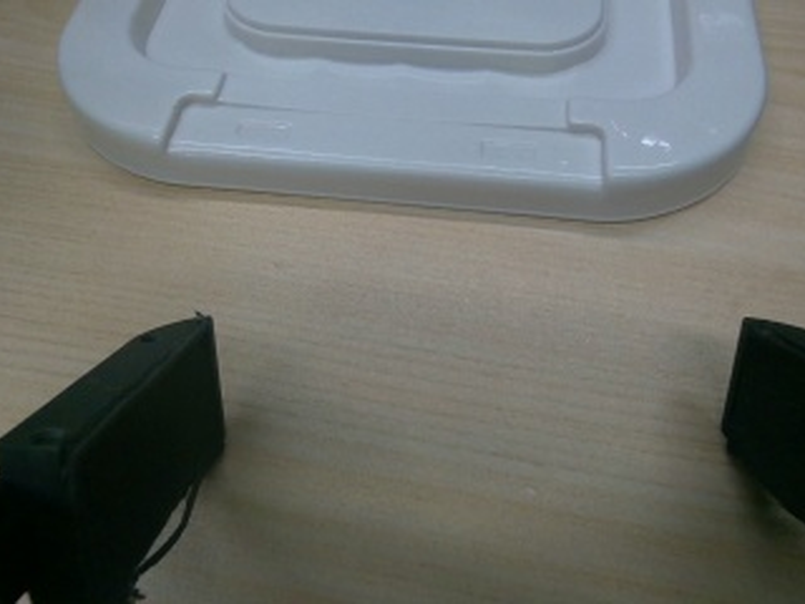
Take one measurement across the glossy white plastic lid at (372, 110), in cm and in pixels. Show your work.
Real size ≈ 14.9 cm
Edges: (76, 110), (758, 110)
Apparent size = 758 − 76 = 682 px
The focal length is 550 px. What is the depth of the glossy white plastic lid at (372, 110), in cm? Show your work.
Depth = focal length × real size ÷ apparent size = 550 × 14.9 ÷ 682 = 12.0 cm
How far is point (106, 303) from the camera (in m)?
0.113
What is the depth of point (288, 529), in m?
0.092
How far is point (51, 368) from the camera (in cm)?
10.6
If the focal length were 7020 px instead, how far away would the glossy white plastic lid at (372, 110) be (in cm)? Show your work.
Depth = focal length × real size ÷ apparent size = 7020 × 14.9 ÷ 682 = 153.4 cm
